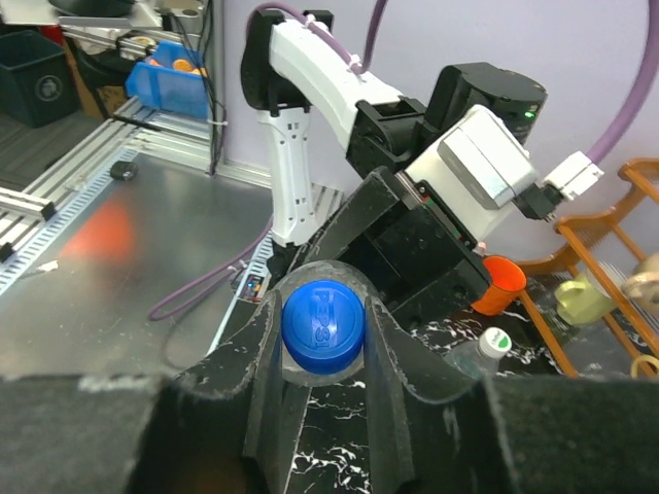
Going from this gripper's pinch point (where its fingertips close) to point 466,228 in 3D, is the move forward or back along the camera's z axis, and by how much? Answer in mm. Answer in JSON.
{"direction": "forward", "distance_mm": 75}

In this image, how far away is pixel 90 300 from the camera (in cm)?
64.9

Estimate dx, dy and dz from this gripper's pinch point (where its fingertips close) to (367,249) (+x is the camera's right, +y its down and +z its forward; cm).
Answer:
(2.3, -2.1, 11.0)

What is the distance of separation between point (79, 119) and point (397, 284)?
2525 millimetres

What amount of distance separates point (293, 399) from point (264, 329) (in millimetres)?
538

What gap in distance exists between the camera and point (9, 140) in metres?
1.998

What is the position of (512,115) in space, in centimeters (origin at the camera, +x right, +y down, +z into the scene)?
(10.7, -8.2, 24.1)

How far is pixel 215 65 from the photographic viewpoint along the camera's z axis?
75.9cm

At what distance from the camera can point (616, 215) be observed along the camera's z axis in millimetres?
765

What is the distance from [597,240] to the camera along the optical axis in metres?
0.801

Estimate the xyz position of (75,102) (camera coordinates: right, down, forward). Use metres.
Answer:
(-1.404, -0.812, 2.171)

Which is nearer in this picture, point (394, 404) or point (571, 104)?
point (394, 404)

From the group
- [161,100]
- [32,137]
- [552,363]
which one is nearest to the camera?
[552,363]

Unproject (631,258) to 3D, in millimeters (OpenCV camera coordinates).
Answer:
(565, 14, 756)

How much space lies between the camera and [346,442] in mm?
578

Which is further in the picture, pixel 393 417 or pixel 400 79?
pixel 400 79

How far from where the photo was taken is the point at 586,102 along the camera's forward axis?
0.687 m

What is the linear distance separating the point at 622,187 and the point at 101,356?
969 millimetres

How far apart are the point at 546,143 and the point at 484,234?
2.119 feet

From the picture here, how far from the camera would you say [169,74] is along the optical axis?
3.099ft

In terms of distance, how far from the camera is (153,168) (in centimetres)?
88.1

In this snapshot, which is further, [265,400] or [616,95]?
[616,95]

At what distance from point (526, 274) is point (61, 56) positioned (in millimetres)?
2328

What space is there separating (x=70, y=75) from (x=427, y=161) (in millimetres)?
2480

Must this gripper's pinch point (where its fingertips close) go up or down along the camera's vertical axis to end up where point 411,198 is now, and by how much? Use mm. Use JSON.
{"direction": "up", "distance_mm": 49}

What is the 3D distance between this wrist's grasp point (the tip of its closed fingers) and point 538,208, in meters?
0.107

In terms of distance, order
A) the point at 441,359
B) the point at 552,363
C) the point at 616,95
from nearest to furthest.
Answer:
the point at 441,359, the point at 616,95, the point at 552,363
